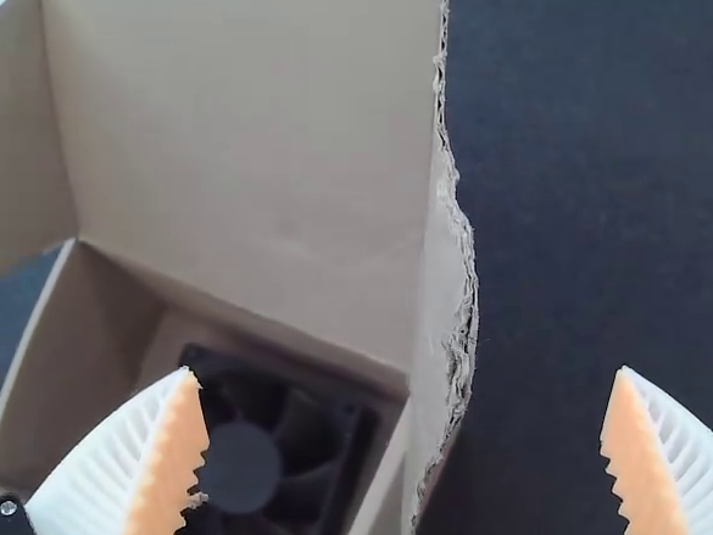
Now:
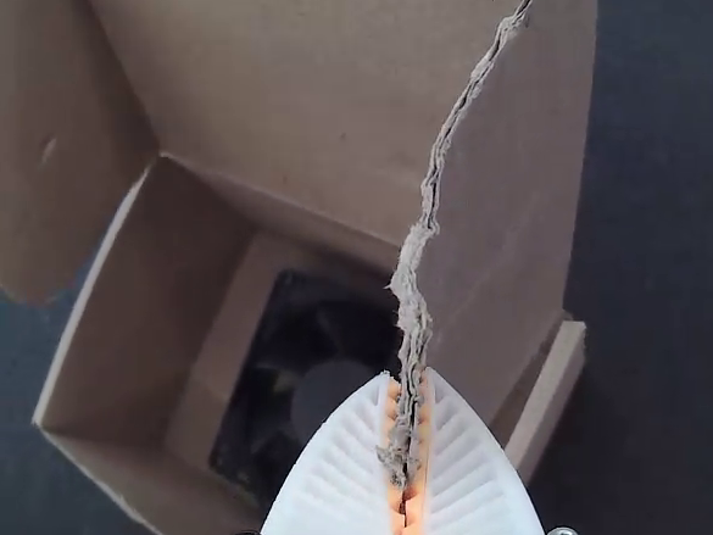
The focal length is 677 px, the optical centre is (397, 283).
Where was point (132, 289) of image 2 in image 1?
[59, 357]
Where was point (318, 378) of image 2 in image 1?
[220, 438]
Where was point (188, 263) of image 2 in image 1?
[107, 337]
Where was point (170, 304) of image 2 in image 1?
[92, 372]
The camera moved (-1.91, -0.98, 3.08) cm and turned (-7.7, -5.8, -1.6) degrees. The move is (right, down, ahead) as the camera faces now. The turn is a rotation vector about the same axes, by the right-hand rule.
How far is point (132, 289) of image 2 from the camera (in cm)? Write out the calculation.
Match in image 1: (59, 357)
Lens distortion: too large to triangulate
Depth ≈ 25.9 cm
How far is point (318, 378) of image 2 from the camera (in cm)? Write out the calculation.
Match in image 1: (220, 438)
Lens distortion: too large to triangulate
Depth ≈ 26.6 cm
